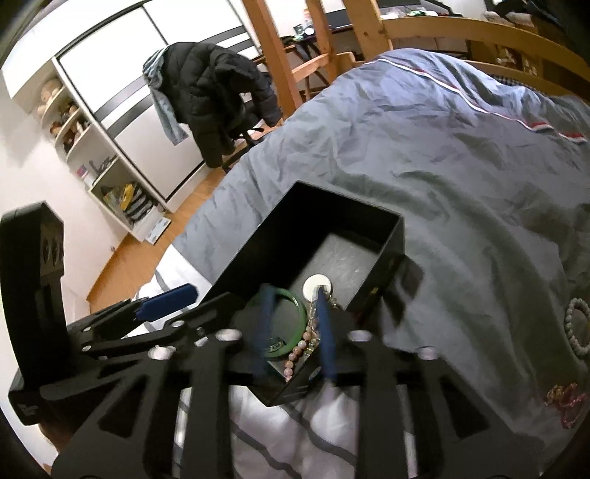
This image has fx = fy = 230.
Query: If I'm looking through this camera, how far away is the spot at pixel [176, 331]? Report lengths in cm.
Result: ~9.9 cm.
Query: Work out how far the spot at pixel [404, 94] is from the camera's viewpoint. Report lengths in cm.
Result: ~29.6 cm.
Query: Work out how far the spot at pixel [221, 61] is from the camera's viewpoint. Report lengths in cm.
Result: ~79.9 cm.
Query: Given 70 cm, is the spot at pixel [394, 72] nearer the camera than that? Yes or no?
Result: Yes.
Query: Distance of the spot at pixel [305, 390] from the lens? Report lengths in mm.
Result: ~159 mm.
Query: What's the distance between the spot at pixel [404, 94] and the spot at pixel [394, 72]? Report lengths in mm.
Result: ~59 mm.
